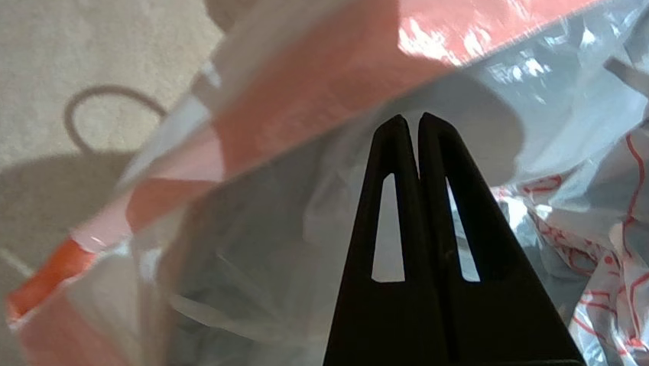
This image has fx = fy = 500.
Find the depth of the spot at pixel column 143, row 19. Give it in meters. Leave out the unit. 0.401
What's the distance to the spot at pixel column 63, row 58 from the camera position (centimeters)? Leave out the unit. 40.7
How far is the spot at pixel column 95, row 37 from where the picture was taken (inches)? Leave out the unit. 15.9
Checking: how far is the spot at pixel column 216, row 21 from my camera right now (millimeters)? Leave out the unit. 401
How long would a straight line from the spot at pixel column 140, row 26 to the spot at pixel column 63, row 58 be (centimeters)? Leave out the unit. 6.6
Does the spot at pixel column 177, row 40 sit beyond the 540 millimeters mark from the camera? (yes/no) no
